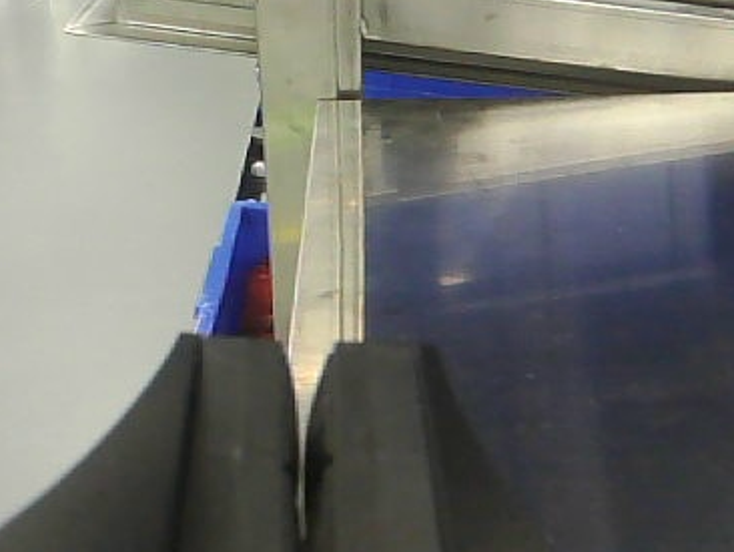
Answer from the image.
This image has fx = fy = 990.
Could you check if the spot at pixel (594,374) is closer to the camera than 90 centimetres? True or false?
true
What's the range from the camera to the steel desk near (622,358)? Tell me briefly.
It's 38.1 centimetres away.
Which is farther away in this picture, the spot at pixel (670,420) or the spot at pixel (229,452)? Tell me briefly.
That would be the spot at pixel (670,420).
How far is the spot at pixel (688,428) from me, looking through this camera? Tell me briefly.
Approximately 34.8 centimetres.
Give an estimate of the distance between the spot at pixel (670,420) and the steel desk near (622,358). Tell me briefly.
The distance is about 3.6 centimetres.
